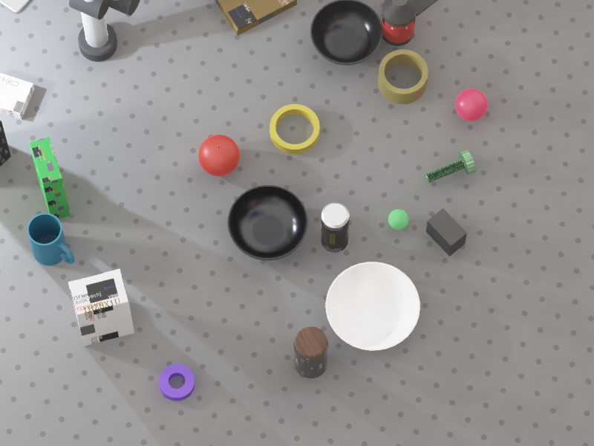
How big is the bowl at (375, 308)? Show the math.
True span ≈ 17.6 cm
Edge pixels: (340, 273), (405, 338)
Span in pixels = √((405 - 340)² + (338 - 273)²) = 92 px
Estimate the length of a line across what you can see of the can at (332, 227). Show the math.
True span ≈ 5.1 cm
Edge pixels: (321, 227), (348, 227)
Span in pixels = 348 - 321 = 27 px
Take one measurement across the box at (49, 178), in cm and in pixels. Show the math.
True span ≈ 4.2 cm
Edge pixels: (39, 182), (61, 175)
Span in pixels = √((61 - 39)² + (182 - 175)²) = 23 px
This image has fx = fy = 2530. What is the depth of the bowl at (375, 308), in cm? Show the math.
Distance = focal length · true span / span in pixels = 2530 · 17.6 / 92 = 484.0 cm
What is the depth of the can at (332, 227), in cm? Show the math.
Distance = focal length · true span / span in pixels = 2530 · 5.1 / 27 = 477.9 cm
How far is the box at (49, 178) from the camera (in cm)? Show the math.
Distance = focal length · true span / span in pixels = 2530 · 4.2 / 23 = 462.0 cm
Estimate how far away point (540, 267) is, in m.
4.893
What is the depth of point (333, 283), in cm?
483.0
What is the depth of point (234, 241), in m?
4.862
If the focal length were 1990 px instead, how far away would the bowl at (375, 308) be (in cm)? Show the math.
Distance = focal length · true span / span in pixels = 1990 · 17.6 / 92 = 380.7 cm
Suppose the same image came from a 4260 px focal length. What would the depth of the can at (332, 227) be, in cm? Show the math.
Distance = focal length · true span / span in pixels = 4260 · 5.1 / 27 = 804.7 cm
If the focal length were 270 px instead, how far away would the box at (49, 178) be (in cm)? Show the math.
Distance = focal length · true span / span in pixels = 270 · 4.2 / 23 = 49.3 cm
